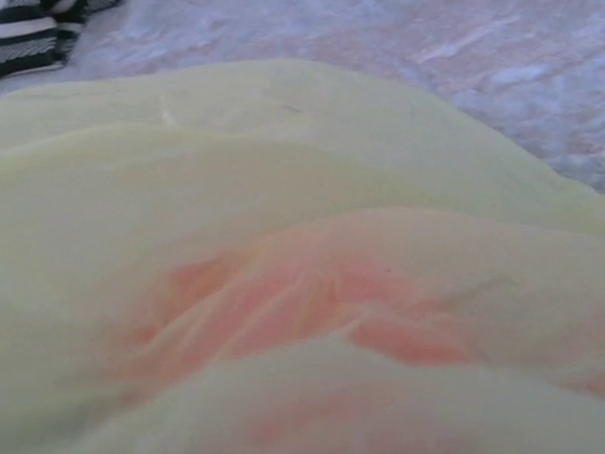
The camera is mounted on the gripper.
Estimate depth: the spot at <60, 329>. -> 191 mm
Would you say the spot at <69, 284> is behind the spot at <116, 16>, depth-wise, from the camera's view? -> no
hey which is further back, the spot at <443, 150> or the spot at <44, 317> -> the spot at <443, 150>
The spot at <11, 23>: less than 220 mm from camera? -> no
How far off is the spot at <409, 31> from whoever took this picture? -> 347 mm
Between the spot at <60, 329> and the spot at <44, 317>, how far is it? -> 9 mm
distance the spot at <69, 284> and the spot at <116, 16> -> 273 mm
What is the distance between the spot at <11, 23> and the spot at <443, 150>, measured point to point? -> 331 mm
